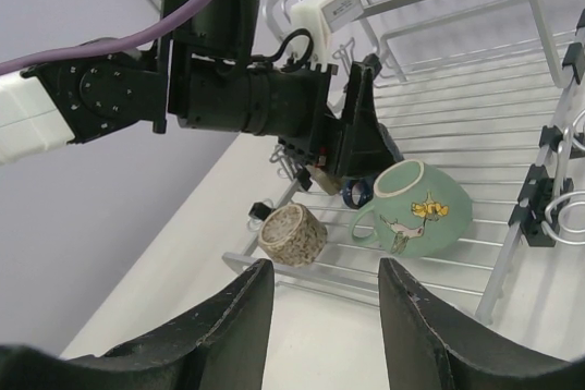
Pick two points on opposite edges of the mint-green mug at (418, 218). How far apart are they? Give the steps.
Real size ≈ 8.4 cm
Opposite edges: (374, 192), (456, 240)
Size in pixels = sqrt((456 - 374)^2 + (240 - 192)^2) = 95 px
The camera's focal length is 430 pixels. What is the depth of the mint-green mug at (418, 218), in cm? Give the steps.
Distance from the camera = focal length * real size / size in pixels = 430 * 8.4 / 95 = 38.0 cm
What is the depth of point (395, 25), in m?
0.639
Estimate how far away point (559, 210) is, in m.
0.329
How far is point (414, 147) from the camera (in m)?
0.580
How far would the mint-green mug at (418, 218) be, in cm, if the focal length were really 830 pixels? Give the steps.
Distance from the camera = focal length * real size / size in pixels = 830 * 8.4 / 95 = 73.4 cm
